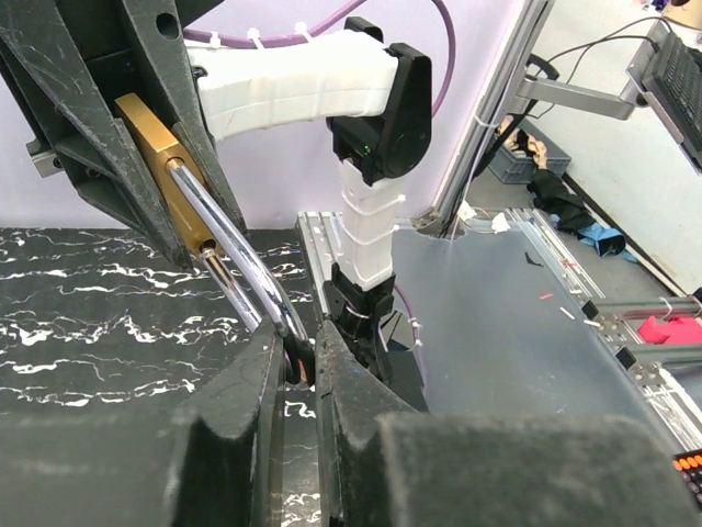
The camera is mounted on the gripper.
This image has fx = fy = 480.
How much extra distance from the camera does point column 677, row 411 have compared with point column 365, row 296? 6.4 inches
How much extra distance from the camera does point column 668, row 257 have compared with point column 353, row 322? 67.9 inches
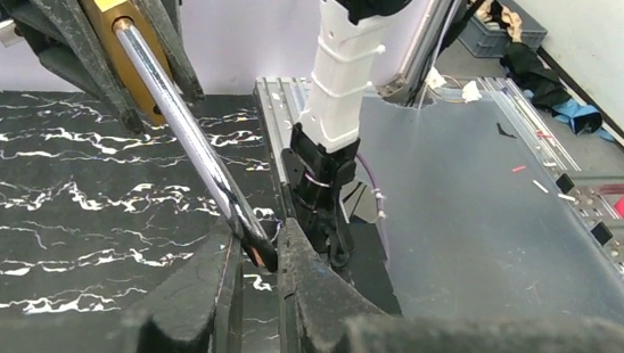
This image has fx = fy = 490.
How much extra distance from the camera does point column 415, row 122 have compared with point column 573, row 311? 8.6 inches
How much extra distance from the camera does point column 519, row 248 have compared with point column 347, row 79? 9.8 inches
